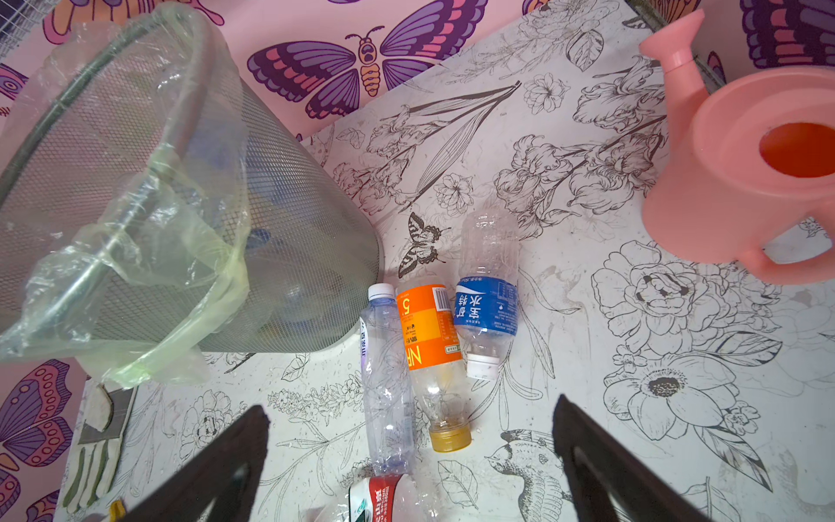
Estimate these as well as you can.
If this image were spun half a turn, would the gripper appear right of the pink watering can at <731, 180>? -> yes
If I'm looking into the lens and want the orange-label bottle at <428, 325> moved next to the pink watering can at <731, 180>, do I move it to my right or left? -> left
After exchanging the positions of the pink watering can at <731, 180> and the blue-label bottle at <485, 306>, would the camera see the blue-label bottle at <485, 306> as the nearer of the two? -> yes
